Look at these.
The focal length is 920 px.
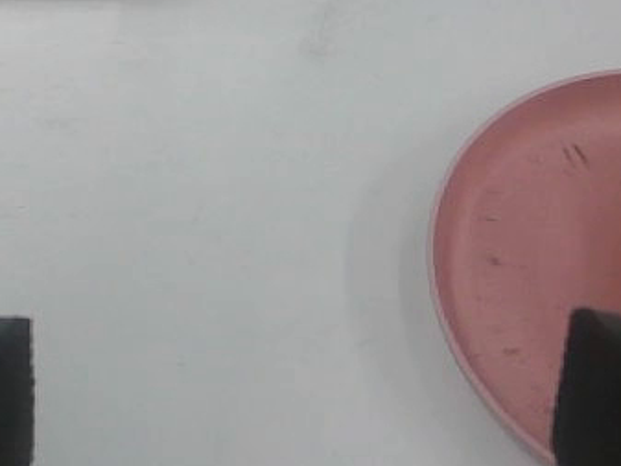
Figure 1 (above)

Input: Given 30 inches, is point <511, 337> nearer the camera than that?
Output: yes
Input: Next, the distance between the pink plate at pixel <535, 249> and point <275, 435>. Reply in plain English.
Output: The real-world distance between the pink plate at pixel <535, 249> and point <275, 435> is approximately 5.5 inches.
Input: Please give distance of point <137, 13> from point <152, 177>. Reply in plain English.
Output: The distance from point <137, 13> to point <152, 177> is 4.8 inches.
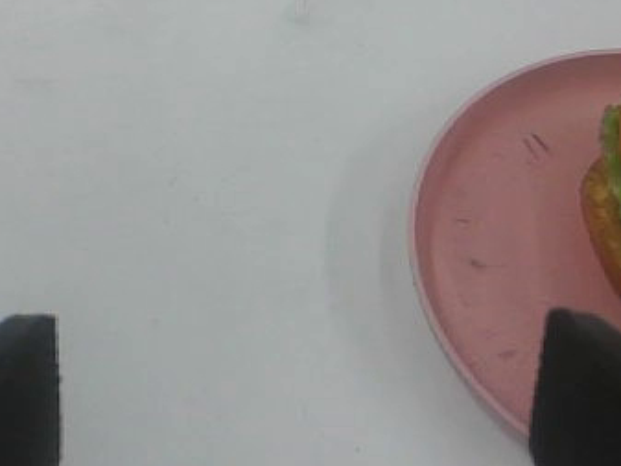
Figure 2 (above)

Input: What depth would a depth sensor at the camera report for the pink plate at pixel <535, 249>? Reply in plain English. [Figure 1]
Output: From where the picture was taken, the pink plate at pixel <535, 249> is about 16.0 inches away.
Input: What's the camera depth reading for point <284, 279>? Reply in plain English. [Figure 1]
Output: Relative to the camera, point <284, 279> sits at a depth of 15.9 inches.
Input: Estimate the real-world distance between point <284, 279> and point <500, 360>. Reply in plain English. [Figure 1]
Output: Measured in 3D, the distance from point <284, 279> to point <500, 360> is 3.8 inches.
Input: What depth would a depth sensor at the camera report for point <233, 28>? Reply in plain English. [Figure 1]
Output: From the look of it, point <233, 28> is 19.7 inches from the camera.
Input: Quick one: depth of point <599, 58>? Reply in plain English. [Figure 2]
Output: The depth of point <599, 58> is 16.6 inches.
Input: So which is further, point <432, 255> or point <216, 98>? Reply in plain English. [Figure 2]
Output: When point <432, 255> and point <216, 98> are compared by camera distance, the farther is point <216, 98>.
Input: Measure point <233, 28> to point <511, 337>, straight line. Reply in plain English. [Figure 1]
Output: The estimated distance from point <511, 337> to point <233, 28> is 9.1 inches.
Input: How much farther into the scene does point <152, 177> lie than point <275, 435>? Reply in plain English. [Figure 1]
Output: The front-to-back separation from point <275, 435> back to point <152, 177> is 3.1 inches.
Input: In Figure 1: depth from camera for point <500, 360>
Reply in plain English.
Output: The camera's distance to point <500, 360> comes out to 14.8 inches.
